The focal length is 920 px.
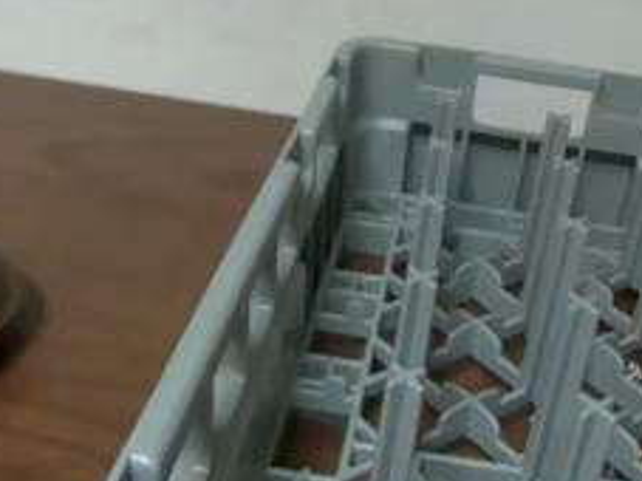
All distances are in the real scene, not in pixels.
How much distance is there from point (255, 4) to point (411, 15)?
0.100 metres

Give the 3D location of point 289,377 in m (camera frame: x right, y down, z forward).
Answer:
(-0.011, 0.053, 0.359)

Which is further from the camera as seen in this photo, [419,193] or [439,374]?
[419,193]

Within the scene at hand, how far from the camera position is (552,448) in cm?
32.1

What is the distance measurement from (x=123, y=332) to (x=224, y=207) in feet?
0.397

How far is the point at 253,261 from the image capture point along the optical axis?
0.918ft

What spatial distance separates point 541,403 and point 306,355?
3.88 inches

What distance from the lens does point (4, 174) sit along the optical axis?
0.530 meters

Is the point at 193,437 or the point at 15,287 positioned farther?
the point at 15,287

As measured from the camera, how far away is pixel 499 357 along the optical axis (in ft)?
1.244

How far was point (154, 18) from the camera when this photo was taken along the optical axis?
0.619 m

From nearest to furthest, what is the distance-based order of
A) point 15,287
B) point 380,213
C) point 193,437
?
1. point 193,437
2. point 15,287
3. point 380,213

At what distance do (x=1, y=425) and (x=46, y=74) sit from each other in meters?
0.357

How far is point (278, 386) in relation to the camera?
0.335 m

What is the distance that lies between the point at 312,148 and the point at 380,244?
120 millimetres

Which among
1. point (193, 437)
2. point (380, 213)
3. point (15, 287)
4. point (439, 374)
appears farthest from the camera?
point (380, 213)

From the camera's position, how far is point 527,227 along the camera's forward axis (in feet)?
1.499

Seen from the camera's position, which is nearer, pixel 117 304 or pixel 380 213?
pixel 117 304

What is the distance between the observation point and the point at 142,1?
614 mm

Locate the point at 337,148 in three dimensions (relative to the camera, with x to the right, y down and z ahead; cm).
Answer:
(0.9, -4.2, 42.9)

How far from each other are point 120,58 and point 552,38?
288 millimetres

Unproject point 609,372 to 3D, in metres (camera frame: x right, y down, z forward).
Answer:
(0.123, 0.056, 0.379)

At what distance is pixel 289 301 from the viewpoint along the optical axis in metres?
0.349
